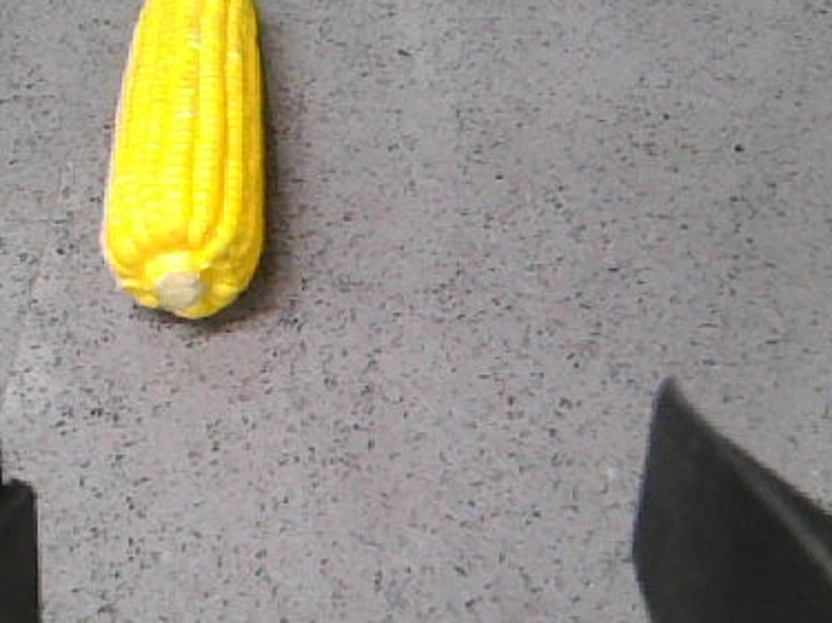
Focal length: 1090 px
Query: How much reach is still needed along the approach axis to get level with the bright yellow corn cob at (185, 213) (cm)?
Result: About 19.6 cm.
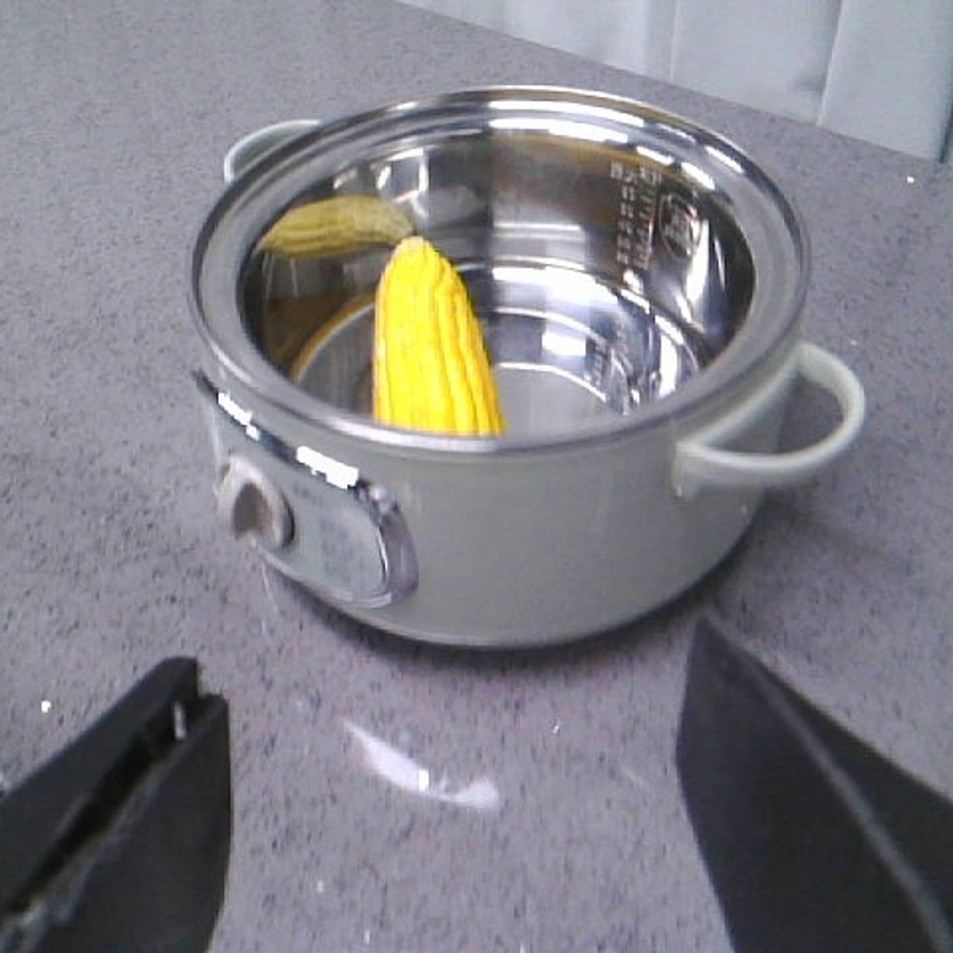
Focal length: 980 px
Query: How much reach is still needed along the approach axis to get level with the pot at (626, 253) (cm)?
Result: About 36.5 cm.
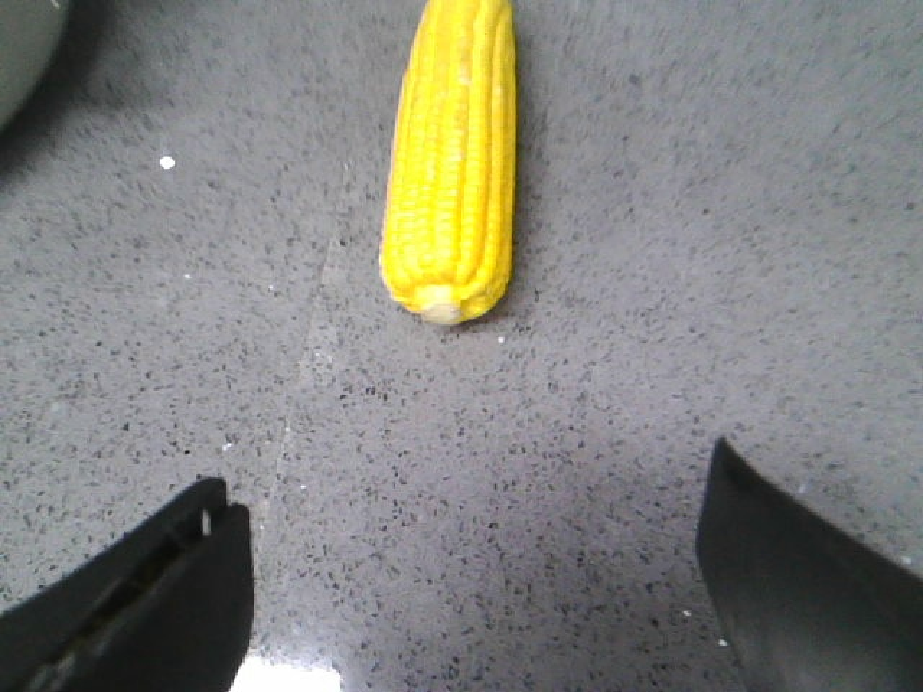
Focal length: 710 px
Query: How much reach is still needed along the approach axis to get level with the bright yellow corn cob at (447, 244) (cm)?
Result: About 13.9 cm.
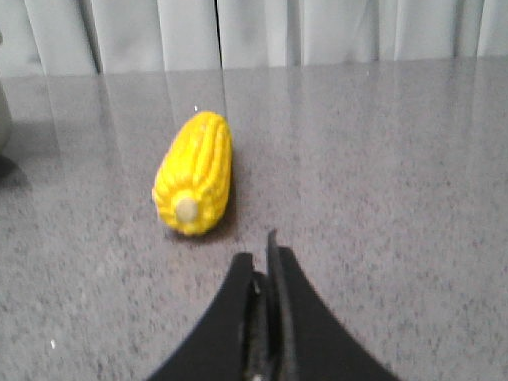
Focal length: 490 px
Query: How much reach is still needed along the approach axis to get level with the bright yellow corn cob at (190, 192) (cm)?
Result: About 18.0 cm.
